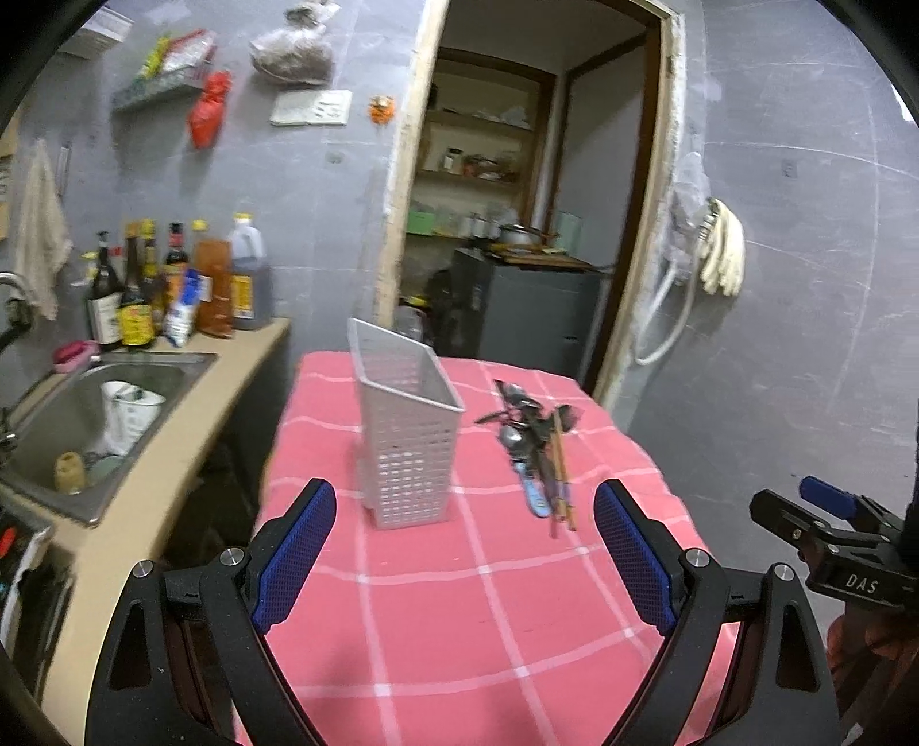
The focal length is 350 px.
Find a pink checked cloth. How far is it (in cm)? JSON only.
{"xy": [470, 628], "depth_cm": 22.5}
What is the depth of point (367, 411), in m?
0.232
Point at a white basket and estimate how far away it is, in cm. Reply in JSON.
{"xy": [413, 410], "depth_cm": 24.1}
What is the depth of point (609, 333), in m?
1.033
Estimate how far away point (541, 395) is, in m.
0.592
